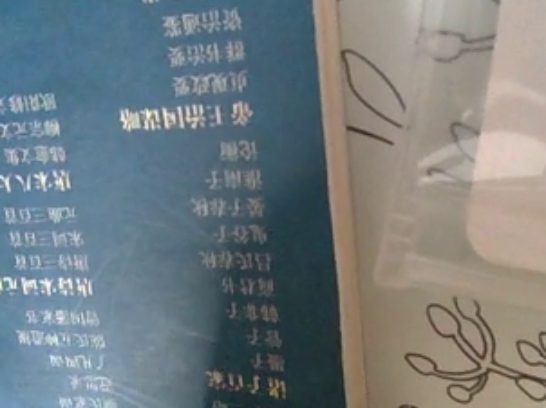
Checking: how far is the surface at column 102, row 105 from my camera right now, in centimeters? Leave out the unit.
8.0
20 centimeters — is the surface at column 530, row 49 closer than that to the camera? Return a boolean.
true
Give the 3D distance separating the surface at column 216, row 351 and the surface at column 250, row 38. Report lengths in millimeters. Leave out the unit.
37
